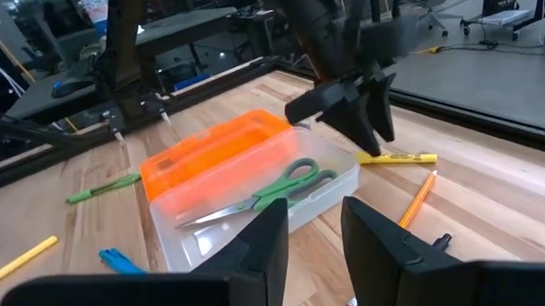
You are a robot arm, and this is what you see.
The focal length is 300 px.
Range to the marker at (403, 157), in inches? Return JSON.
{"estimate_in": 13.8}

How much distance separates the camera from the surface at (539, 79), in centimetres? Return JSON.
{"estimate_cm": 208.2}

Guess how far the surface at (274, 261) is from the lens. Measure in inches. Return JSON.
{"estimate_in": 2.7}

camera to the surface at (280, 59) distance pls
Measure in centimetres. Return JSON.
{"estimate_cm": 81.5}

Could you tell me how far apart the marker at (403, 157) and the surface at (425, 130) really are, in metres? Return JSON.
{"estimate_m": 0.074}

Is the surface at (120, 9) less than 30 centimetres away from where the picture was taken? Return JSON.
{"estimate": false}

